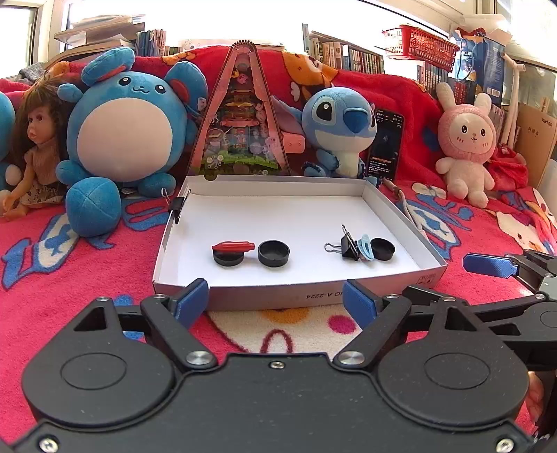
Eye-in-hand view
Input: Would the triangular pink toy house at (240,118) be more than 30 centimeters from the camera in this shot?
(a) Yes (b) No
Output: (a) Yes
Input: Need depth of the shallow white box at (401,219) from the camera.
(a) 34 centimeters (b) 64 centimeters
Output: (a) 34 centimeters
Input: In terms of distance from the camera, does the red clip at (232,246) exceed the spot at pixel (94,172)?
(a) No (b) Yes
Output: (a) No
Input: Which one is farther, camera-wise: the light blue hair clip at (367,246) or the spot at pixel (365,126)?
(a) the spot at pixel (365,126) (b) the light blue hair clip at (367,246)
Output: (a) the spot at pixel (365,126)
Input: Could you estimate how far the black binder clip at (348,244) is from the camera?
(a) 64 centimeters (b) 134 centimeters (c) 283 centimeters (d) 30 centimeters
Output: (d) 30 centimeters
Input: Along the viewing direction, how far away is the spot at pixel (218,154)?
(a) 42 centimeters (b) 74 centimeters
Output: (a) 42 centimeters
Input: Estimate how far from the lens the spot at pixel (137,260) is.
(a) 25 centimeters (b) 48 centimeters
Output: (a) 25 centimeters
